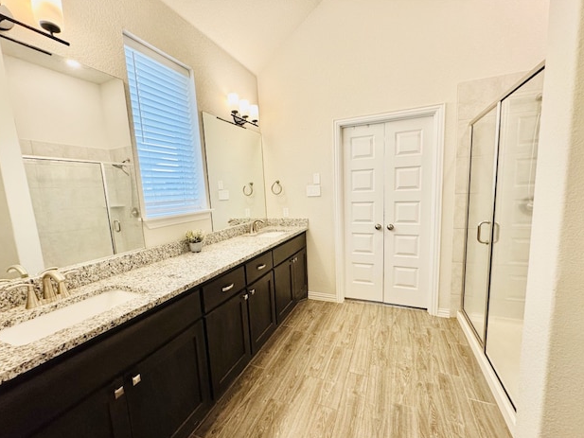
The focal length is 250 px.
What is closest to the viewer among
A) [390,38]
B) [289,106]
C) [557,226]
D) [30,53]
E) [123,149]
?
[557,226]

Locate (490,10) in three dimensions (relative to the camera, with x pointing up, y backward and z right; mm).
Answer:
(1732, -2089, 1653)

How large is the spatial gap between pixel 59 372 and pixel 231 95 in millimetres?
2400

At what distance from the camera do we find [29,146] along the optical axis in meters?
1.19

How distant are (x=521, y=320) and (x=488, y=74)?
6.79ft

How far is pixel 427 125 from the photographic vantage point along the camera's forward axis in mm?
2441

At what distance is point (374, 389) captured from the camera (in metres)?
1.66

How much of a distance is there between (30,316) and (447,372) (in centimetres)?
243

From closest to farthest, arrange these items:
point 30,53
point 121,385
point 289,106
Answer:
point 121,385, point 30,53, point 289,106

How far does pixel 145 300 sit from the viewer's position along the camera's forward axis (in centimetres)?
110

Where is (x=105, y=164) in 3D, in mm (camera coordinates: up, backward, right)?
(330, -1508, -1126)

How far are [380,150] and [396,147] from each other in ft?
0.49

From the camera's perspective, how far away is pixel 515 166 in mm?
1997

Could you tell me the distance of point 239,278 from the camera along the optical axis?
5.63 feet

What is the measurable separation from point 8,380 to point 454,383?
2230 millimetres

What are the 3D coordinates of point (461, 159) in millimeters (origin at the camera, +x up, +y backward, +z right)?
(550, -2308, 1566)

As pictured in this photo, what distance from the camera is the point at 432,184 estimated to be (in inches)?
96.3

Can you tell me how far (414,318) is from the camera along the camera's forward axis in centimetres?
253

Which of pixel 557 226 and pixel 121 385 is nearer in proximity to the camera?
pixel 557 226

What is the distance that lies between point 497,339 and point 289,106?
288cm

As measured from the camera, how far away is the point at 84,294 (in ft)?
4.02

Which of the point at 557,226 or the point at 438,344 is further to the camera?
the point at 438,344

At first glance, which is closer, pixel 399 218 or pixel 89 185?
pixel 89 185
